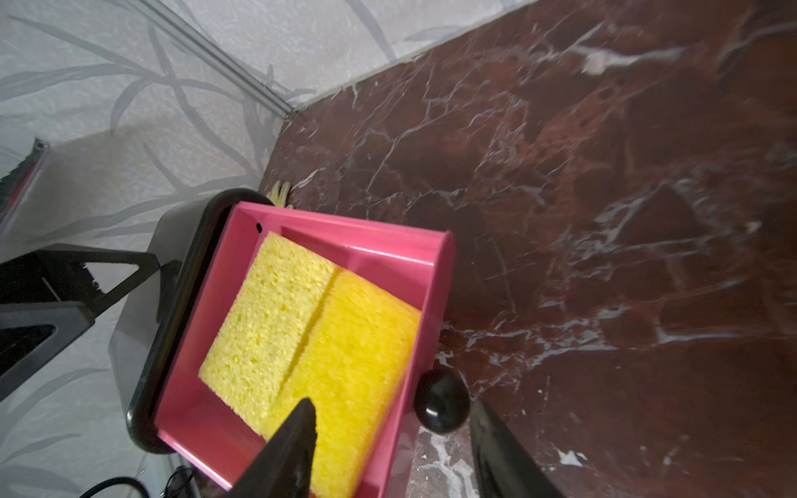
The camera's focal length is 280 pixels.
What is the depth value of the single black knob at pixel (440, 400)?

Roughly 0.140 m

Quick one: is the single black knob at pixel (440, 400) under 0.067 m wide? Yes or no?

Yes

